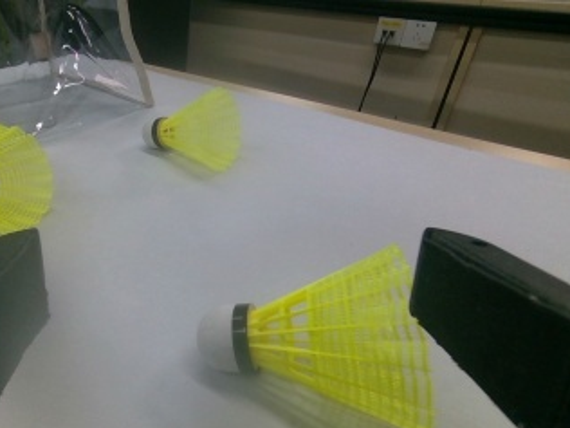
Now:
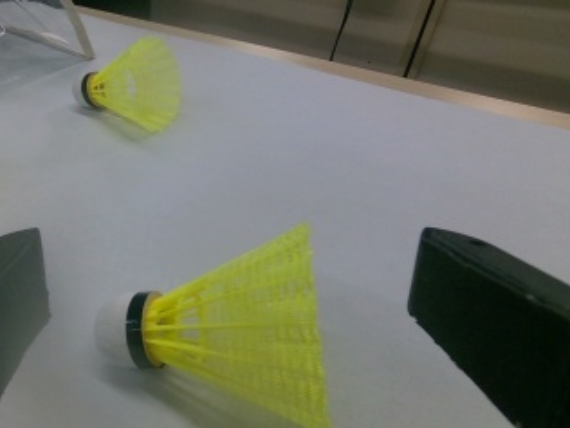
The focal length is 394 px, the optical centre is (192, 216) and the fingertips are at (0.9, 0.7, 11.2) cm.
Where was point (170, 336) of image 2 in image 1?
[272, 341]
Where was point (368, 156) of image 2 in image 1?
[418, 198]
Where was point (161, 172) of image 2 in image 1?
[229, 207]
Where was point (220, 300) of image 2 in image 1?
[322, 308]
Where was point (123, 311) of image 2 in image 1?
[228, 319]
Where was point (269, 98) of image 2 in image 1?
[319, 145]
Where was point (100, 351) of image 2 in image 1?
[203, 355]
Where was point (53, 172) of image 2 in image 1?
[131, 203]
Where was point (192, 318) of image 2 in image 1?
[293, 325]
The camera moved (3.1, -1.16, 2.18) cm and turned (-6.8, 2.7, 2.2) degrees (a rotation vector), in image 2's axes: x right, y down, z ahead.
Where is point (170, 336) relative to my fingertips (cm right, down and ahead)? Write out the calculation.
In image 1: (272, 341)
Lens distortion: small
Without the rotation = (272, 341) rotated by (6.8, -2.7, -2.2) degrees = (254, 288)
Disparity in x = 254 - 170 = 84 px
Pixels from centre = 254 - 192 = 62 px
Depth = (focal length * move right - pixels from centre * move ahead) / disparity = (394 * 3.1 - 62 * 2.18) / 84 = (1221.4 - 135.16) / 84 = 1086.24 / 84 = 12.9 cm
Right of the camera = (x - centre x) * depth / focal length = (170 - 192) * 12.9 / 394 = -0.7 cm
Down from the camera = (y - centre y) * depth / focal length = (336 - 216) * 12.9 / 394 = 3.9 cm
From the fingertips = (right, down, depth) - fingertips = (-0.7, 3.9, 12.9) - (0.9, 0.7, 11.2) = (-1.6, 3.2, 1.7) cm
Between the fingers? no
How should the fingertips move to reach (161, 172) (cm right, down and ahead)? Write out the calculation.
In image 1: (229, 207)
Lens distortion: small
Without the rotation = (229, 207) rotated by (6.8, -2.7, -2.2) degrees = (209, 159)
Disparity in x = 209 - 161 = 48 px
Pixels from centre = 209 - 192 = 17 px
Depth = (focal length * move right - pixels from centre * move ahead) / disparity = (394 * 3.1 - 17 * 2.18) / 48 = (1221.4 - 37.06) / 48 = 1184.34 / 48 = 24.7 cm
Right of the camera = (x - centre x) * depth / focal length = (161 - 192) * 24.7 / 394 = -1.9 cm
Down from the camera = (y - centre y) * depth / focal length = (172 - 216) * 24.7 / 394 = -2.8 cm
From the fingertips = (right, down, depth) - fingertips = (-1.9, -2.8, 24.7) - (0.9, 0.7, 11.2) = (-2.8, -3.5, 13.5) cm
Between the fingers? no
